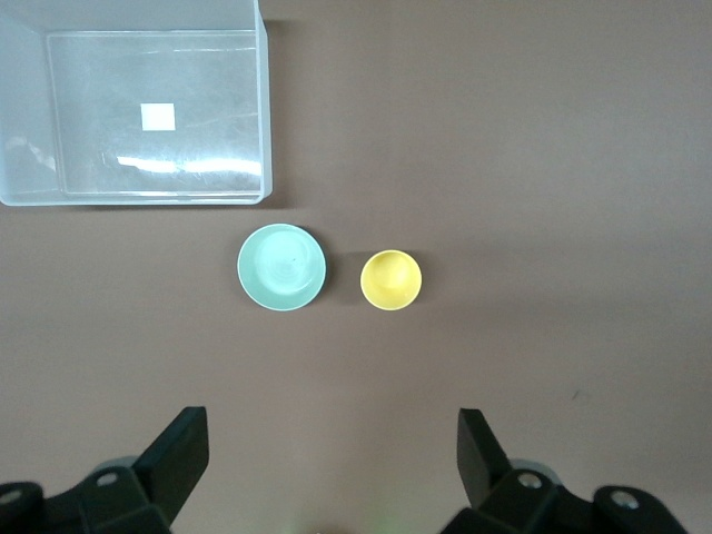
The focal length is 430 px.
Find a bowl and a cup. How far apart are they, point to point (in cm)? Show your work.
Bowl: at (283, 267), depth ≈ 62.6 cm
Cup: at (391, 279), depth ≈ 61.3 cm
Offset in the image plane ≈ 15.6 cm
Depth offset = 62.6 - 61.3 = 1.3 cm
Straight-line distance = sqrt(offset in the image plane^2 + depth offset^2) = sqrt(15.6^2 + 1.3^2) = 15.7 cm
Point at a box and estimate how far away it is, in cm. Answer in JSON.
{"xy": [22, 112], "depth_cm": 55.2}
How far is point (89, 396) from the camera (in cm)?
65.5
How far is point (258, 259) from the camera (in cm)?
62.0
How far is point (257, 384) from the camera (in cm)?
65.3
